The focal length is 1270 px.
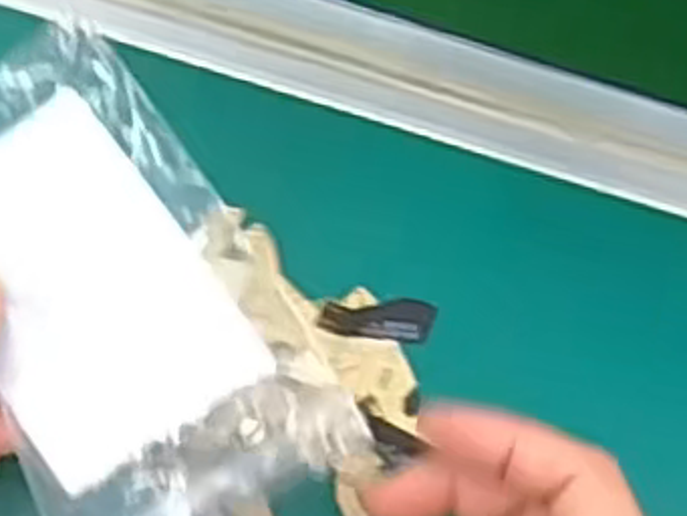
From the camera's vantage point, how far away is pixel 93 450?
0.986 ft

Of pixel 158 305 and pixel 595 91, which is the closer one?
pixel 158 305

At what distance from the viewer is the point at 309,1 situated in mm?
426

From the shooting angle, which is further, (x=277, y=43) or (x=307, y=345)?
(x=277, y=43)

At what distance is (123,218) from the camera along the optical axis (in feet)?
0.963

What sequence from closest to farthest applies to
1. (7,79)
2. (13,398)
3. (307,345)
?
(7,79) → (13,398) → (307,345)

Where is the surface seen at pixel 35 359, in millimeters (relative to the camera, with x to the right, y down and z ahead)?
(-72, 24, 295)

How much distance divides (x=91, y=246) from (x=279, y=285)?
0.099 metres

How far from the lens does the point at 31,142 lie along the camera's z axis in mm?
285

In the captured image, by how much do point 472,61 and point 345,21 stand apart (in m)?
0.044

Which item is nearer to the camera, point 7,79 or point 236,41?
point 7,79

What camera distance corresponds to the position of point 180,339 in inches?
11.80

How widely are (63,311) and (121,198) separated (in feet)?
0.098

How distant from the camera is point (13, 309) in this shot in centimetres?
29.2

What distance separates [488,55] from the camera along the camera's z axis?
0.426 meters

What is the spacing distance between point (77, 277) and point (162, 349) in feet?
0.086

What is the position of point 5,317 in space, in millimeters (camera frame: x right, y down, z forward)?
(-78, 14, 292)

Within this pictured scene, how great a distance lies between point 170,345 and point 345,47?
16.0cm

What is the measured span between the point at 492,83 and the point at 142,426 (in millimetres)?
187

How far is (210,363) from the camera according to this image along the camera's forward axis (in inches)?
11.84

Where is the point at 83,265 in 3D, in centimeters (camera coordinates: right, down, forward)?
(-6.0, 0.2, 29.4)

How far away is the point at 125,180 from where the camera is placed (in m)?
0.293

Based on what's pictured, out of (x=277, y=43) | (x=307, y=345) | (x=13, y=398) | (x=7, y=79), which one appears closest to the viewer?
(x=7, y=79)
